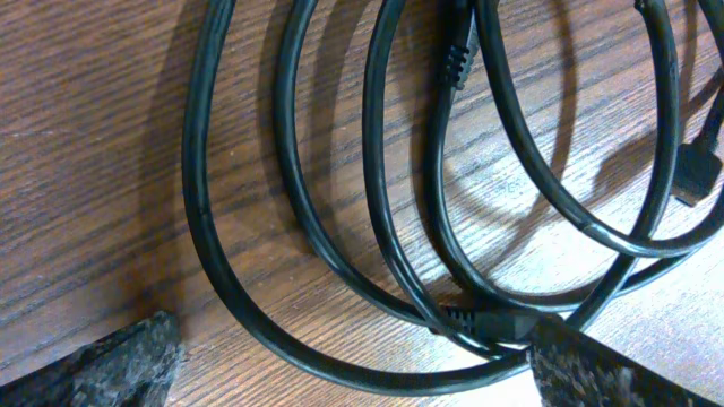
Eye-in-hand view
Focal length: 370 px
> Which object lies further away from the lens, point <317, 145> or point <579, 314>?
Point <579, 314>, it's more distant.
> how far behind point <252, 193>, depth-wise, is point <604, 143>? Use mm.
Depth difference is 42mm.
> Length of the straight line joining point <604, 143> and point <252, 193>? Use mm.
My estimate is 135mm.
> Quick sanity check: point <472, 72> more than 70mm out from the camera? Write 1 for yes and 0 for no.
1
> Checking: how far is point <198, 240> from point <579, 314>? Use mm.
Close to 128mm.
> Would point <198, 240> be more than 40mm from the camera in this shot? Write 1 for yes and 0 for no.
1
> Give me the depth of point <248, 341>. Use mm.
Looks like 108mm.
